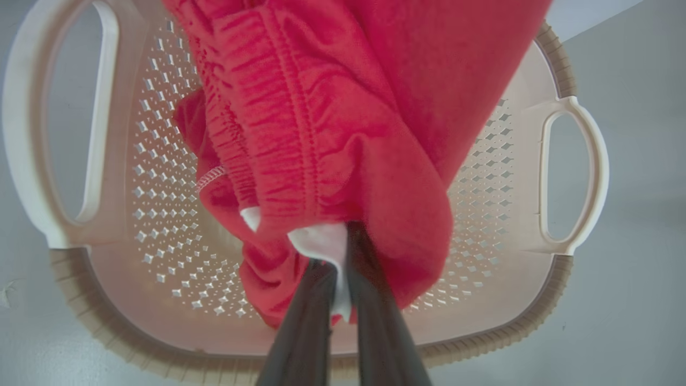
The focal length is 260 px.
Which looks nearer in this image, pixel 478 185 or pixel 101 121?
pixel 101 121

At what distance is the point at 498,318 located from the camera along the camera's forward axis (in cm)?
16.9

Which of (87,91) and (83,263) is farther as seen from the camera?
(87,91)

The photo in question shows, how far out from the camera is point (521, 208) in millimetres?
190

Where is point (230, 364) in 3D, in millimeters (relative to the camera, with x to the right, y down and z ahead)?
(-57, 89, 129)

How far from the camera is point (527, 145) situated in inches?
7.46

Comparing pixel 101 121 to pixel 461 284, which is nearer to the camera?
pixel 101 121

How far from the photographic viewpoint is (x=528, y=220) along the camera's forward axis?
0.609ft

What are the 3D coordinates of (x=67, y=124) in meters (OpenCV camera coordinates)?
(-0.240, -0.056, 0.212)

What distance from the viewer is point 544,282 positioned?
0.165 m

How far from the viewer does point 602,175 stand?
0.145 m

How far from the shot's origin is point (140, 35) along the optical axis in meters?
0.145

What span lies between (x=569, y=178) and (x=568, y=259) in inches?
13.65

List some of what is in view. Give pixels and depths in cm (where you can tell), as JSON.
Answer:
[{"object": "basket", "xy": [558, 290], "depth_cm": 15.7}, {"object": "jersey", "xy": [343, 134]}]

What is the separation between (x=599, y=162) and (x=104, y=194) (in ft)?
0.932

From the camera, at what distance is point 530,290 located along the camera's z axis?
169mm

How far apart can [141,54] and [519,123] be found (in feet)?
0.855
